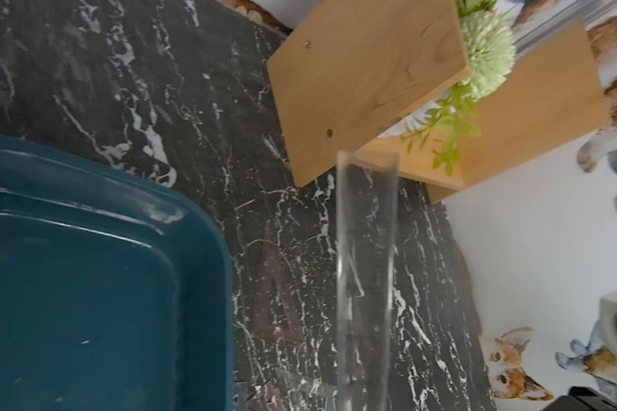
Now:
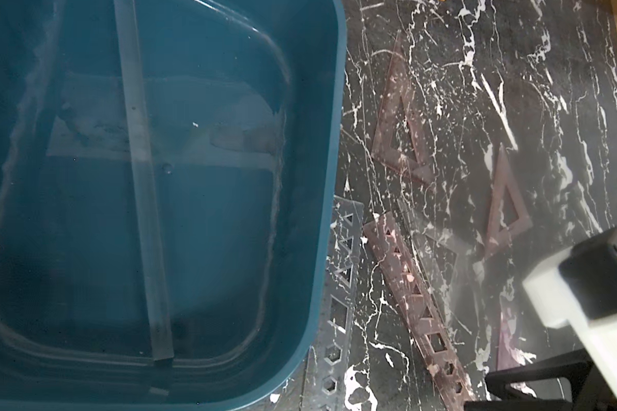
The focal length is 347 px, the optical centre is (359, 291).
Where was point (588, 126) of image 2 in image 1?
[412, 261]
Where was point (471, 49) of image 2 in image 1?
[325, 222]
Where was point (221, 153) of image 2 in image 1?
[110, 379]
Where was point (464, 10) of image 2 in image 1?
[318, 191]
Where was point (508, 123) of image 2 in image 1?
[357, 275]
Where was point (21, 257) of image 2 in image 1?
out of view
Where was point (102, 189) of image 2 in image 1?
out of view
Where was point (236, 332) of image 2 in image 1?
out of view
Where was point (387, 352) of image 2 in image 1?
out of view
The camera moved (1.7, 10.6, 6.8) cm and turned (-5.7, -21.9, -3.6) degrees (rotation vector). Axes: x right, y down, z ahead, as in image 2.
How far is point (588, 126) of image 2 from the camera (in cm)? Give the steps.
In image 1: (412, 261)
Lens distortion: small, but non-square pixels can throw off triangulation
Depth by eye ≈ 43.8 cm
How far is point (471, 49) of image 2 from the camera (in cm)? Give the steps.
In image 1: (325, 222)
Lens distortion: small, but non-square pixels can throw off triangulation
Depth by eye ≈ 35.1 cm
